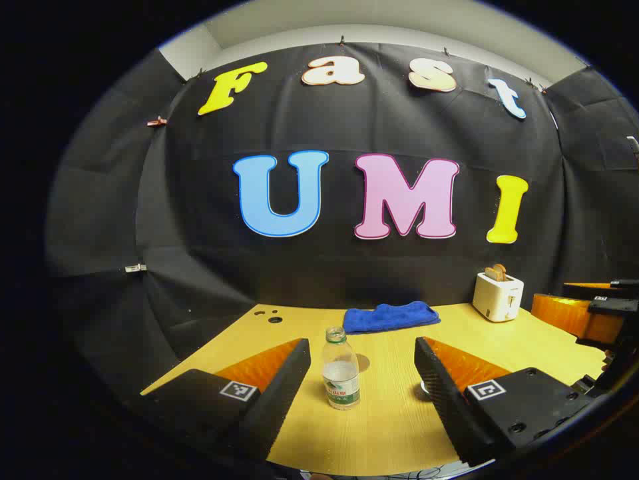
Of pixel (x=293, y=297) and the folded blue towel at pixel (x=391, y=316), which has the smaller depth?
the folded blue towel at pixel (x=391, y=316)
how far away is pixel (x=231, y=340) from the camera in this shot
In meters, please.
about 0.556 meters
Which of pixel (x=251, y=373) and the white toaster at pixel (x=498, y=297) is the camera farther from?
the white toaster at pixel (x=498, y=297)
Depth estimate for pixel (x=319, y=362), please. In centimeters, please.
about 45.8 centimeters
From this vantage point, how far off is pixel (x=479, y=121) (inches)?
about 20.2 inches
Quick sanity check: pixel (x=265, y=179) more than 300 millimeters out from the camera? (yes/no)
yes
